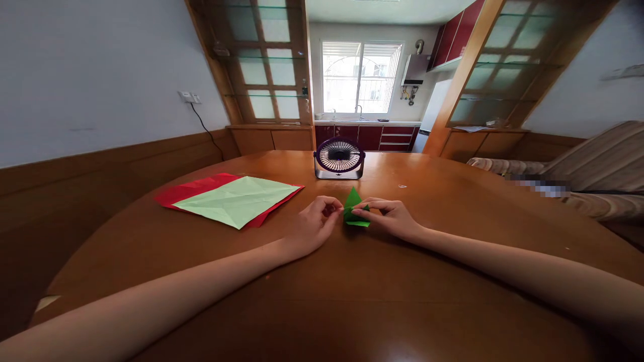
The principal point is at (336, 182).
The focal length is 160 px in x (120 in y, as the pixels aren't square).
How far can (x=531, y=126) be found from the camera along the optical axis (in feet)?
5.797

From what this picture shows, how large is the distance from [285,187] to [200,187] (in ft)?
0.778

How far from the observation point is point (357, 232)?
12.20 inches

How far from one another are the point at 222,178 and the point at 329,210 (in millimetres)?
431

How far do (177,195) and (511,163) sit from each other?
7.432 feet

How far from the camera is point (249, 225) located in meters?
0.322

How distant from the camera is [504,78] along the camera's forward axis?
1548mm

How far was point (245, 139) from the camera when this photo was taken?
1665 millimetres

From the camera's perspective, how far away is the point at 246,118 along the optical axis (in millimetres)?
1837

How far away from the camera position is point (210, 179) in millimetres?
501

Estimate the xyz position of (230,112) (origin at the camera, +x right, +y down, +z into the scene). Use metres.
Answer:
(-1.097, -0.962, 1.656)

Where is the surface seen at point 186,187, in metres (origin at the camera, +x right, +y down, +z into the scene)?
(-0.420, 0.021, 0.448)

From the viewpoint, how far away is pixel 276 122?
1886 mm

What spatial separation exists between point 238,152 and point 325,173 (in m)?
1.605

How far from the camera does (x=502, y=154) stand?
1841 mm

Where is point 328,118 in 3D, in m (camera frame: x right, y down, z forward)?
(-0.166, -1.674, 3.169)
